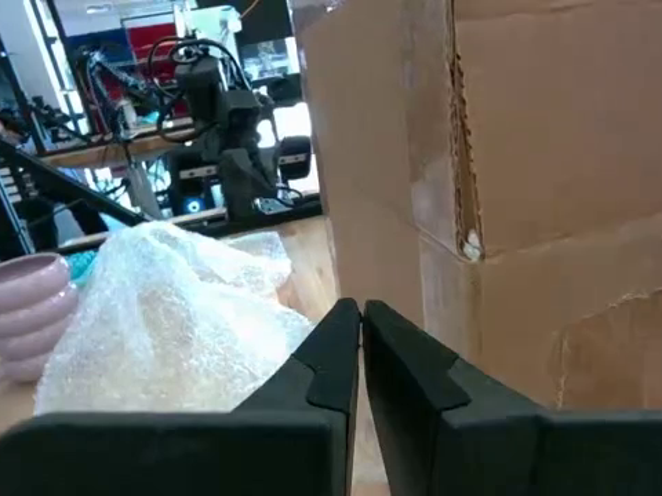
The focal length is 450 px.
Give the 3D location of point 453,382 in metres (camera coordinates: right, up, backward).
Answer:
(0.018, -0.020, -0.066)

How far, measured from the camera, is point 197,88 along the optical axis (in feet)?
1.899

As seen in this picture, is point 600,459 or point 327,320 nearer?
point 600,459

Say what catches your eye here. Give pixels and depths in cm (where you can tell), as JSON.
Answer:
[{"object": "open cardboard box", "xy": [579, 164]}, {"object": "ribbed lilac mug", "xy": [6, 317], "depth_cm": 38.9}]

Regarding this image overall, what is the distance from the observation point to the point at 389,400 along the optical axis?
0.078 m

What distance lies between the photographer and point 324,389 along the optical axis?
0.208 feet

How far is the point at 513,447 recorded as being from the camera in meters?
0.038

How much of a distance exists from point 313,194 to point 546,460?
627 millimetres

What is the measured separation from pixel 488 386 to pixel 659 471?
0.030 meters

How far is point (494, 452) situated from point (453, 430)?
11 mm

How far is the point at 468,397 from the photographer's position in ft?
0.201

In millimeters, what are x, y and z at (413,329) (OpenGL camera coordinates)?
(16, -16, -86)

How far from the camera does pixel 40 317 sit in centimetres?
39.3

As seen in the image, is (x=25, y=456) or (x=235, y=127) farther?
(x=235, y=127)

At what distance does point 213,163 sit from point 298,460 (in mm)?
592

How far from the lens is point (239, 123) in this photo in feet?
1.905

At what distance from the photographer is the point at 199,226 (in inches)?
23.56

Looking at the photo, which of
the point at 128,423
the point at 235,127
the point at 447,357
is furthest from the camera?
the point at 235,127
